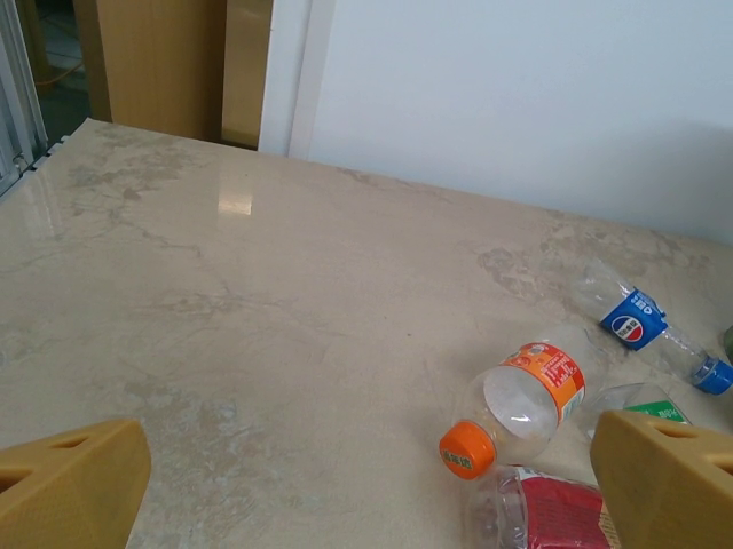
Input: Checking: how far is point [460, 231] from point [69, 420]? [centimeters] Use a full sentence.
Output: From point [460, 231] to point [69, 420] it is 40.9 centimeters.
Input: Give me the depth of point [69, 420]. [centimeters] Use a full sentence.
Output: Point [69, 420] has a depth from the camera of 26.2 centimeters.
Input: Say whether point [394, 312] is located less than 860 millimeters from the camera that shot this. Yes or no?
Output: Yes
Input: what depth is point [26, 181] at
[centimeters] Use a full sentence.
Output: The z-distance from the camera to point [26, 181] is 40.7 centimeters.
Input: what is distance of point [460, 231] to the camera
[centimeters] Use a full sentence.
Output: Point [460, 231] lies at roughly 51.8 centimeters from the camera.
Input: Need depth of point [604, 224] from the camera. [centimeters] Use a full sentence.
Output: Point [604, 224] sits 62.5 centimeters from the camera.
